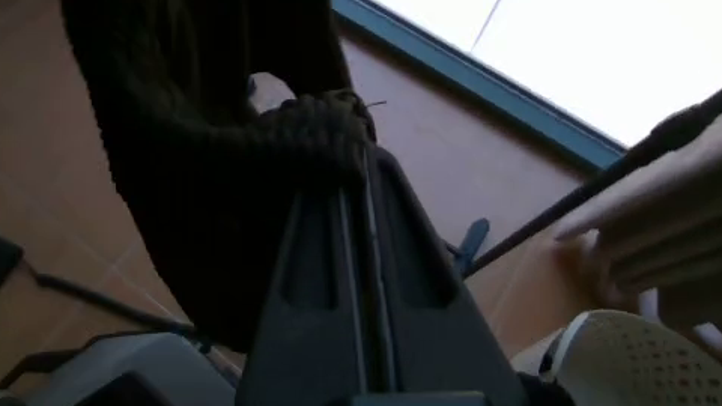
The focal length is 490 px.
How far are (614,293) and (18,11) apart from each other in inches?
79.49

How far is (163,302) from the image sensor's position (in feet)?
3.976

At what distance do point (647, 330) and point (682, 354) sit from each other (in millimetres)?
68

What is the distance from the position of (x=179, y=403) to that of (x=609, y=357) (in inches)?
36.37

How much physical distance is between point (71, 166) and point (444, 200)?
1.067 metres

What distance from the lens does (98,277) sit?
1.213 m

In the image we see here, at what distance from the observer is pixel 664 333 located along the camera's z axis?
3.384 ft

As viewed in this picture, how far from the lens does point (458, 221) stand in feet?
4.608

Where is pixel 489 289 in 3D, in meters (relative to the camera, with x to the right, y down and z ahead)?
(0.354, 0.239, 1.406)

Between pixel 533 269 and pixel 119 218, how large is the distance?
1161 millimetres

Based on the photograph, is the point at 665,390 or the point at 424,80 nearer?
the point at 665,390

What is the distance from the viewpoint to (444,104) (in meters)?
1.529

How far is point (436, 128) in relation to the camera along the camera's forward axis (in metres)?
1.503

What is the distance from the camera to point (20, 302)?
1.165 metres

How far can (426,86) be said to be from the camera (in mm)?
1544

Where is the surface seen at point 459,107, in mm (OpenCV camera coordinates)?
(303, -296, 1531)

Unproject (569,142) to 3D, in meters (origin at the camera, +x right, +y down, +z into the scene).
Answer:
(0.604, -0.179, 1.473)

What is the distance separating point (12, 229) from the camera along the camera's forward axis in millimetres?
1228

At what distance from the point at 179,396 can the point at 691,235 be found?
112.8 cm
